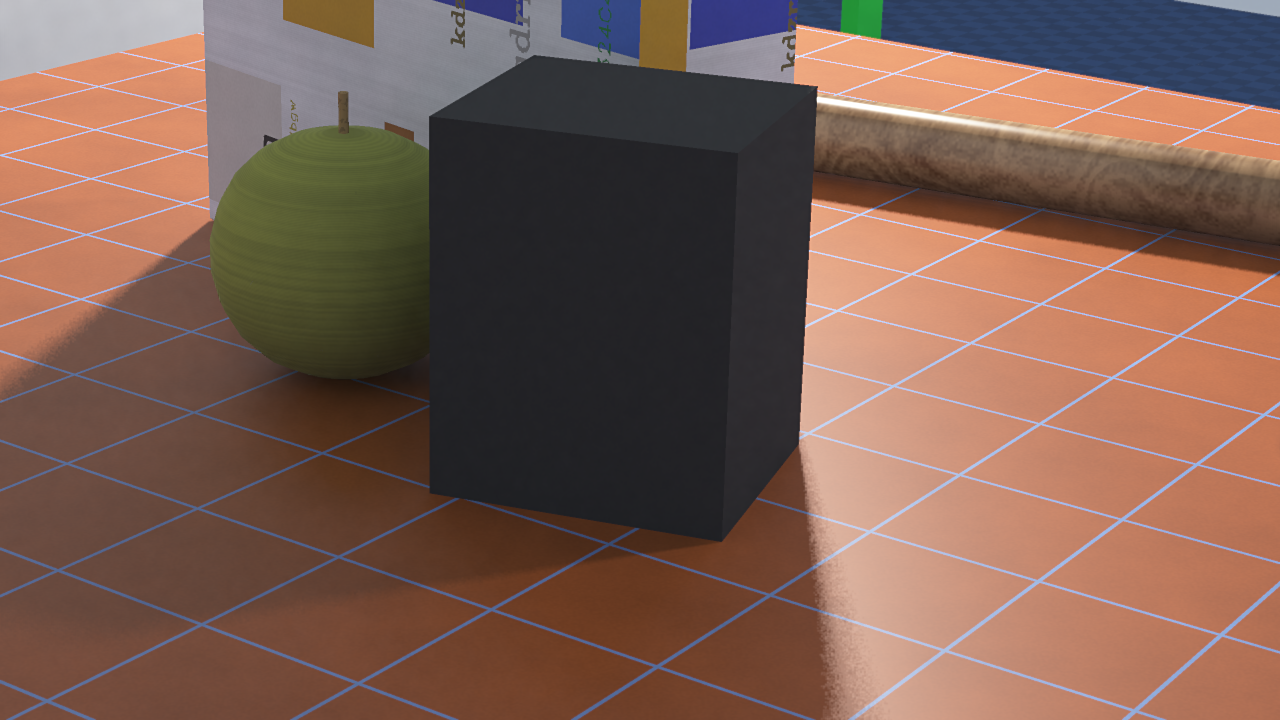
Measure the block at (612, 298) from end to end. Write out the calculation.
True span ≈ 10.5 cm
Edge pixels: (601, 521), (625, 65)
Apparent span = √((625 - 601)² + (521 - 65)²) = 457 px
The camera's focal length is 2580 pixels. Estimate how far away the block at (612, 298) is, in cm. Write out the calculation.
Distance from the camera = focal length · true span / apparent span = 2580 · 10.5 / 457 = 59.3 cm
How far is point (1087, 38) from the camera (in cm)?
524.4
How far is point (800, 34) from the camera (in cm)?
101.7
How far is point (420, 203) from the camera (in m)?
0.619
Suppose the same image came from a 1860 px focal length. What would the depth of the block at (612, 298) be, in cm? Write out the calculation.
Distance from the camera = focal length · true span / apparent span = 1860 · 10.5 / 457 = 42.7 cm
